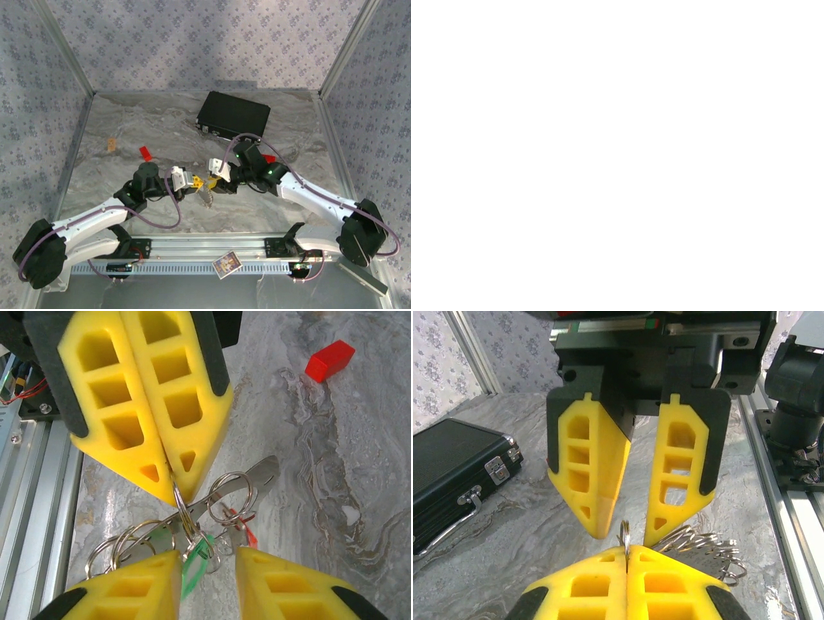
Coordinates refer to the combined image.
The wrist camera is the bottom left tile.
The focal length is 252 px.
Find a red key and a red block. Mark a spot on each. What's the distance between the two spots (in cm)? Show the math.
Red key: at (252, 538), depth ≈ 24.8 cm
Red block: at (329, 360), depth ≈ 33.5 cm
Difference in the image plane ≈ 24.5 cm
Depth difference = 33.5 - 24.8 = 8.7 cm
Straight-line distance = sqrt(difference in the image plane^2 + depth difference^2) = sqrt(24.5^2 + 8.7^2) = 26.0 cm
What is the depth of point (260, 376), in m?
0.361
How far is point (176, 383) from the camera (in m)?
0.074
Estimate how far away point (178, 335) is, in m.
0.074
